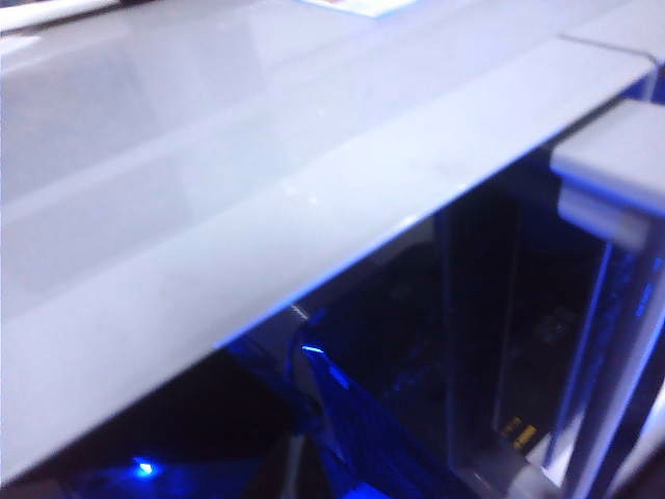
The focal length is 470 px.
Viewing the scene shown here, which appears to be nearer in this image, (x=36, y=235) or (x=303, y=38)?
(x=36, y=235)

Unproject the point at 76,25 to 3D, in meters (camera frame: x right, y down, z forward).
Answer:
(-0.137, -0.116, 0.244)

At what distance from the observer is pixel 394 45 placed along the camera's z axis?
0.155m

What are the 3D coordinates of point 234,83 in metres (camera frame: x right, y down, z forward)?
(-0.036, -0.056, 0.158)

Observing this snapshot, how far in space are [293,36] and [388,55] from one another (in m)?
0.052

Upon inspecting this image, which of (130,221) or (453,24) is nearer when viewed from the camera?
(130,221)

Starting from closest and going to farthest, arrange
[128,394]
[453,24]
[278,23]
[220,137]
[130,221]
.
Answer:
[128,394], [130,221], [220,137], [453,24], [278,23]

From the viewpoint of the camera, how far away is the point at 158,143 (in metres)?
0.135

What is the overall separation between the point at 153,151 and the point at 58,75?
9.7 cm

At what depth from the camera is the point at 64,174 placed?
0.426ft

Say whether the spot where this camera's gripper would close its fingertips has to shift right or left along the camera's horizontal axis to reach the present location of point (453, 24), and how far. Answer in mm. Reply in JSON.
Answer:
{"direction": "right", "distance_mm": 47}

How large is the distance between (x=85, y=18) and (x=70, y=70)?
0.073 meters

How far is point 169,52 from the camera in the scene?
0.191m

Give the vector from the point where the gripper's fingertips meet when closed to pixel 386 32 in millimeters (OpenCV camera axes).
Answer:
(25, -114, 70)

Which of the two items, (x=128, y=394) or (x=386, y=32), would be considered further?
(x=386, y=32)

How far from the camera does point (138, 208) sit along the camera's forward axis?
111mm

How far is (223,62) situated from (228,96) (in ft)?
0.100

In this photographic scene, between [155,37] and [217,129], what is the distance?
0.345 feet

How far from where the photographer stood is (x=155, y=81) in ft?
0.559

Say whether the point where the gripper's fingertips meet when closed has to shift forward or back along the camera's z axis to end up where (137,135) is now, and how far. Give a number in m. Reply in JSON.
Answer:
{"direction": "forward", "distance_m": 0.046}

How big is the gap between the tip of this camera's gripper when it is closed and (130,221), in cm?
6.0

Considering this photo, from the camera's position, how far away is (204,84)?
6.36 inches

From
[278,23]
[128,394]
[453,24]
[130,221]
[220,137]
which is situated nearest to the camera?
[128,394]

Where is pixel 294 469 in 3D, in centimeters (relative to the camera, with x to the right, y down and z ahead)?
(-0.8, 3.9, 8.4)

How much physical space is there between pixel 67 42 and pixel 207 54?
0.092 meters

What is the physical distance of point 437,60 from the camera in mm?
139

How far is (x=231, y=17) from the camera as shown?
21.4 cm
